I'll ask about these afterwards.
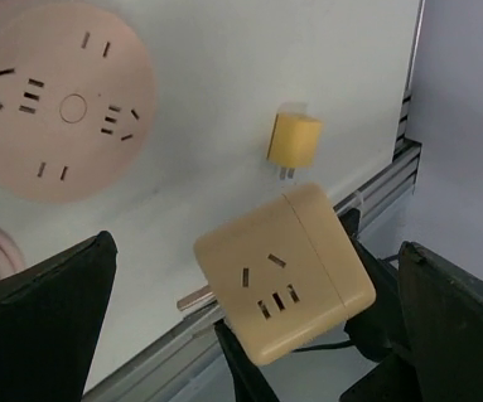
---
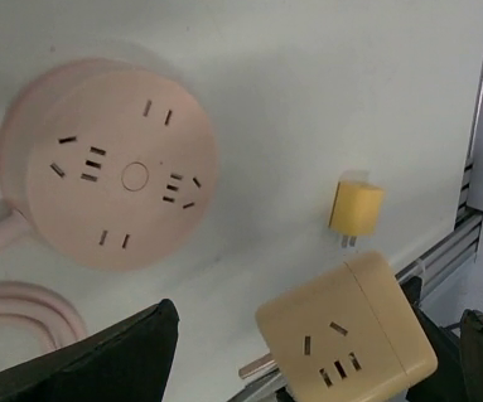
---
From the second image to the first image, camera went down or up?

Down

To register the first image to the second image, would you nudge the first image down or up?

Down

